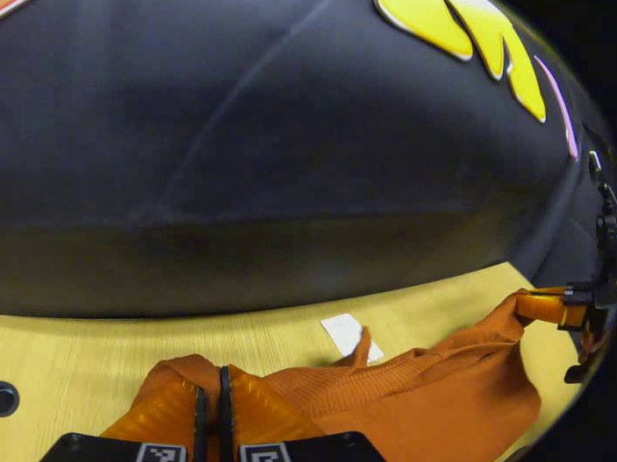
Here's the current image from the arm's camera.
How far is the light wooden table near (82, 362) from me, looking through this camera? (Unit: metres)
0.168 metres
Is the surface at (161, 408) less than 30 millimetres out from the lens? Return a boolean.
false
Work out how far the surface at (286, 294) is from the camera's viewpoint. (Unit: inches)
10.2 inches
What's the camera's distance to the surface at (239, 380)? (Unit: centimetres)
11.1 centimetres
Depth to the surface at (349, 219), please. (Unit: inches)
7.6 inches
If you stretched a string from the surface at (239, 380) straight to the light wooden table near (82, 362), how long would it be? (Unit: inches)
7.5 inches
